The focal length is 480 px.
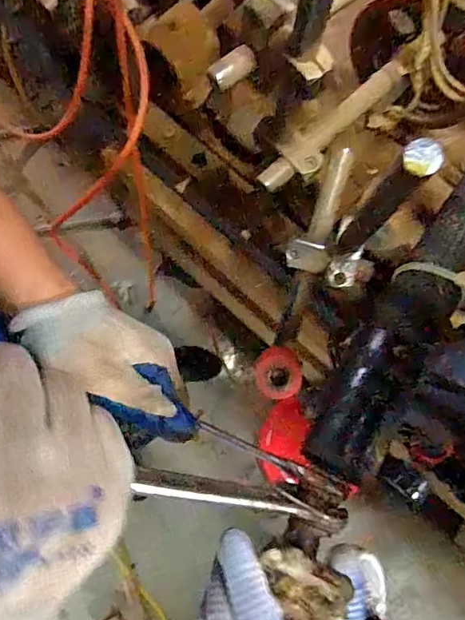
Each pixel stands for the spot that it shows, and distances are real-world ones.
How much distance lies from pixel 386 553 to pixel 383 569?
2.20 inches

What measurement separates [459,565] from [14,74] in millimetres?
1497

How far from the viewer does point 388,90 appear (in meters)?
0.552

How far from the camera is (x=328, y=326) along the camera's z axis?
54.6 centimetres

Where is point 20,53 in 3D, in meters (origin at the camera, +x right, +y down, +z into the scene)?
(-0.343, -0.414, 0.763)

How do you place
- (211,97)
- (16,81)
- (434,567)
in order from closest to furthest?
(211,97) → (16,81) → (434,567)

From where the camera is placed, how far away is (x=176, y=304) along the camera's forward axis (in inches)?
55.70

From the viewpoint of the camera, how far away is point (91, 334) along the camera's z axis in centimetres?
29.8

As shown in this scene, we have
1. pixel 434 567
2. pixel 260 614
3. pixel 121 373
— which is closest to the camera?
pixel 260 614

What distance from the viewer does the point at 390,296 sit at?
1.721 feet

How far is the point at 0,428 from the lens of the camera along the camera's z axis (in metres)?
0.149

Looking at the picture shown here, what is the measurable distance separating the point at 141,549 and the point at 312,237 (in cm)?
109.0

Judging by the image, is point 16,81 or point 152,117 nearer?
point 152,117

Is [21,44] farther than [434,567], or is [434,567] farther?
[434,567]

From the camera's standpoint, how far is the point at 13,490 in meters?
0.143

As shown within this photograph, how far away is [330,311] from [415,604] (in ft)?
3.738

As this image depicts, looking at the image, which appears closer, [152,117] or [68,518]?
[68,518]

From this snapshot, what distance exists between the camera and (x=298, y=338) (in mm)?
554

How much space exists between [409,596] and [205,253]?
106.9 cm

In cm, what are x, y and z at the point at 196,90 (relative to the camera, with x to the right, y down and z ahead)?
(-5.2, -31.5, 68.7)

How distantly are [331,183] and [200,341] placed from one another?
3.090ft

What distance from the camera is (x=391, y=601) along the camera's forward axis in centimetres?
129.5

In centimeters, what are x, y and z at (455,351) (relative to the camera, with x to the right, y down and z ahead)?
(23.1, 4.3, 50.6)
